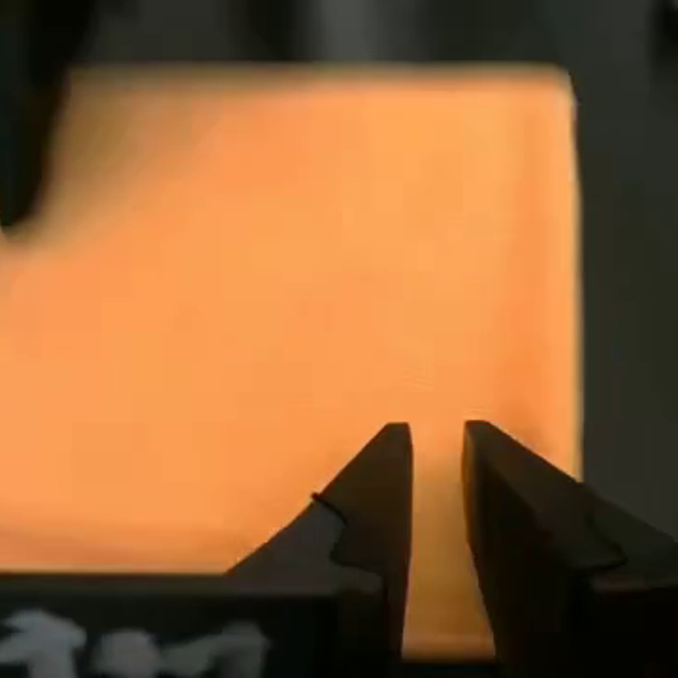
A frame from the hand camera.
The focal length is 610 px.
Q: How far should the end effector advance along its axis to be level with the orange cloth at column 78, row 398? In centimeters, please.
A: 3.5 cm
Q: From the wrist camera view, is the orange cloth at column 78, row 398 on the gripper's left side? (Y/N)
A: Y
